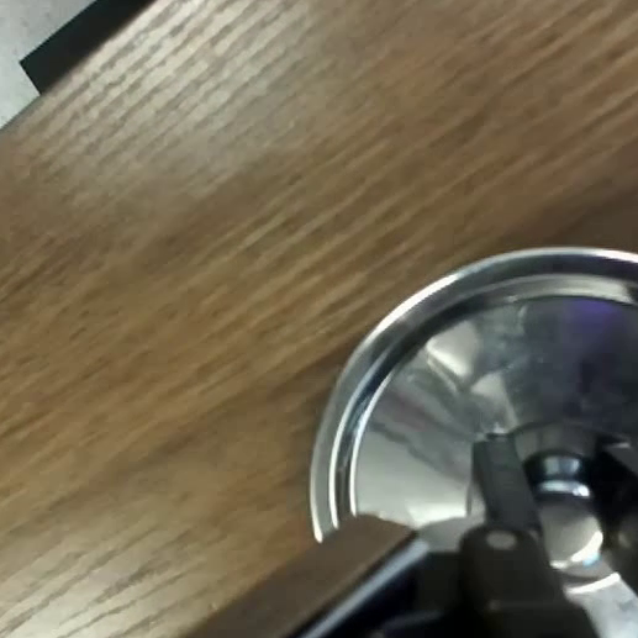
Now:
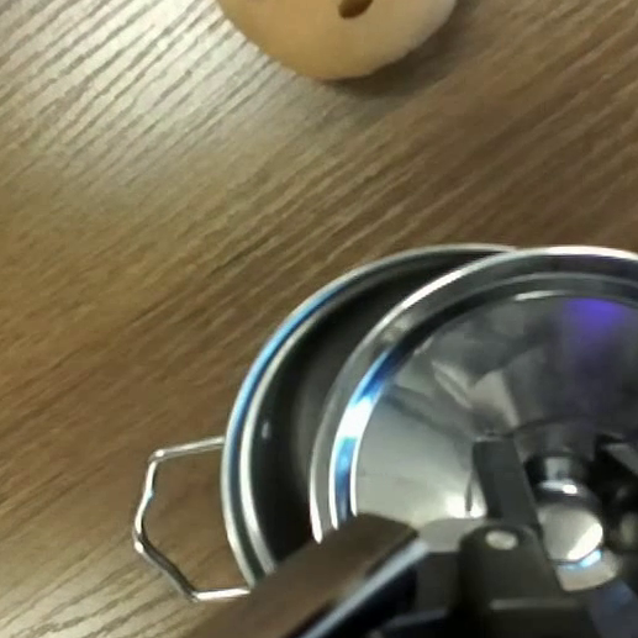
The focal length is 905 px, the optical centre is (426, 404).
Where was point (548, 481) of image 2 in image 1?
moved
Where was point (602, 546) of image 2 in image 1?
moved
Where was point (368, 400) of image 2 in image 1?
moved
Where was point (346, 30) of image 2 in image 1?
out of view
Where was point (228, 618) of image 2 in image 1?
on the gripper
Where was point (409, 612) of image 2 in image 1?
on the gripper
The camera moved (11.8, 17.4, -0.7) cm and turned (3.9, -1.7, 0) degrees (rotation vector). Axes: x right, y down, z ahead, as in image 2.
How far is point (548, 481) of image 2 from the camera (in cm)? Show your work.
Same point in image 1: it moved, so can't triangulate
Depth ≈ 16.7 cm
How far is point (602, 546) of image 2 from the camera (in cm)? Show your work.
Same point in image 1: it moved, so can't triangulate
Depth ≈ 16.6 cm
